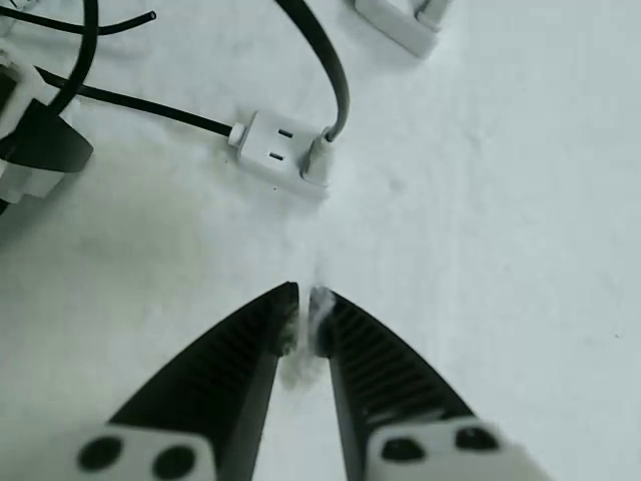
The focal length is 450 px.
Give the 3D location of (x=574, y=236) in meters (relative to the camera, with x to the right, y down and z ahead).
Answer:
(0.131, -0.002, 0.244)

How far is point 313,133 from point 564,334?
166 millimetres

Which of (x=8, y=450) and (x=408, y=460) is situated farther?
(x=8, y=450)

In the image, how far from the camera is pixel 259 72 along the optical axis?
234 millimetres

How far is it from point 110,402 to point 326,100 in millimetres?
181

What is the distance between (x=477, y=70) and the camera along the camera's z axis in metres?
0.246

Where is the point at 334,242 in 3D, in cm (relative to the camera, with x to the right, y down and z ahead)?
(0.2, 0.1, 23.0)

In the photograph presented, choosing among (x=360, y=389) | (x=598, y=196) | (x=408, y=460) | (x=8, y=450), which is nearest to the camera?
(x=408, y=460)

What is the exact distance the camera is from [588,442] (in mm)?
234

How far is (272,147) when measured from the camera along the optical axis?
0.702ft

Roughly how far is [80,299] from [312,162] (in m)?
0.128

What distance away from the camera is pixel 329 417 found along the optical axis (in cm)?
22.2

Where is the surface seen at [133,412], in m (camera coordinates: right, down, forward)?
(-0.037, 0.032, 0.085)

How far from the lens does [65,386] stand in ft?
0.693

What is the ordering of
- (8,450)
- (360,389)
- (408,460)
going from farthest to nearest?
(8,450)
(360,389)
(408,460)

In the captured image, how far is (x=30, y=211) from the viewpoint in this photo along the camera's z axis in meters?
0.216

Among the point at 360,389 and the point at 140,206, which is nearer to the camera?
the point at 360,389

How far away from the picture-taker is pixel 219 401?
89 mm

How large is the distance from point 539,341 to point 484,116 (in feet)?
0.401

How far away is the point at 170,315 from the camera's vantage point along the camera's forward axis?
21.9 centimetres

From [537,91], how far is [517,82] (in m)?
0.012

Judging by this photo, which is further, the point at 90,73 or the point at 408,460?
the point at 90,73

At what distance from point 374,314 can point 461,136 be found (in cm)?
10.5
